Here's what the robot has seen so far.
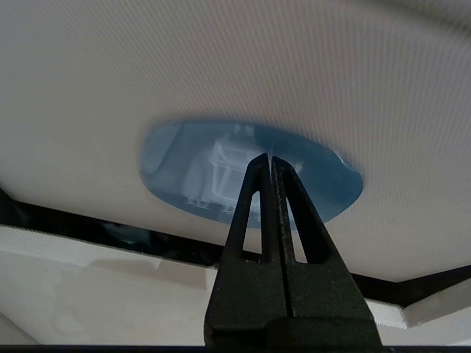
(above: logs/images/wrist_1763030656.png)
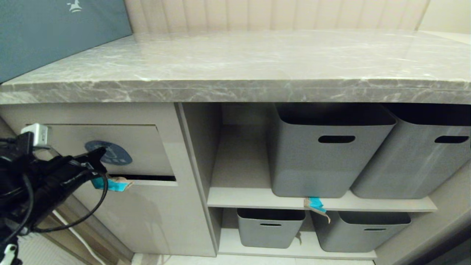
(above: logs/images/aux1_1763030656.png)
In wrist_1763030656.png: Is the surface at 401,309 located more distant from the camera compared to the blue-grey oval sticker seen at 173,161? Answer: Yes
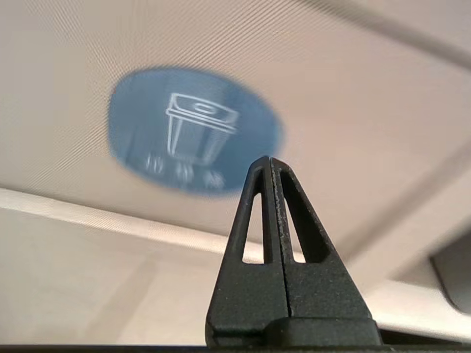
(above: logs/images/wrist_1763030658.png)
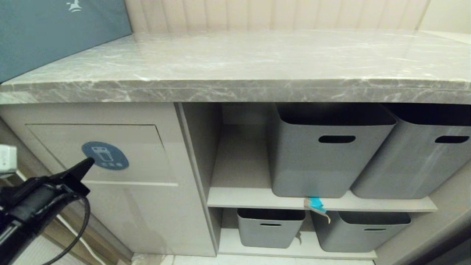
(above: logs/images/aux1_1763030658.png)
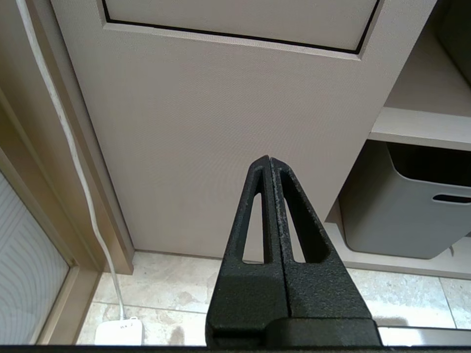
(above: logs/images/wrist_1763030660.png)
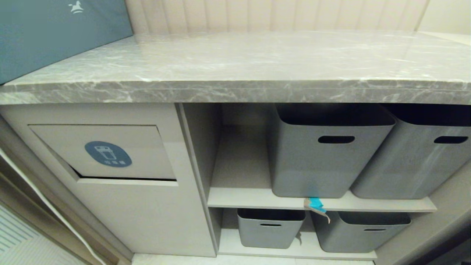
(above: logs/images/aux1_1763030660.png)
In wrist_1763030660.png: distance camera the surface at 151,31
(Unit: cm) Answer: 37.4 cm
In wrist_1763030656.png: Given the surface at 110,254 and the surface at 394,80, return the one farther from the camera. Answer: The surface at 110,254
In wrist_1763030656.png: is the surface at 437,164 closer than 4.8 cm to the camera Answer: No
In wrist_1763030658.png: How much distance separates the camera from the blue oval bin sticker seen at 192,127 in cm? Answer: 17.9 cm
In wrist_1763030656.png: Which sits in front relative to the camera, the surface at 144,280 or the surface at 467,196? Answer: The surface at 467,196
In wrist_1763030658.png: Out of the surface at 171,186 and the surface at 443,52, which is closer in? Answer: The surface at 443,52
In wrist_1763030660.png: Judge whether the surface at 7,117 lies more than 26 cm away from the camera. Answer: Yes
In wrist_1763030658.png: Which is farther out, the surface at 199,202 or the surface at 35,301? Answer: The surface at 35,301
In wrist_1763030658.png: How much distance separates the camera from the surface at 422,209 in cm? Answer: 22.2 cm
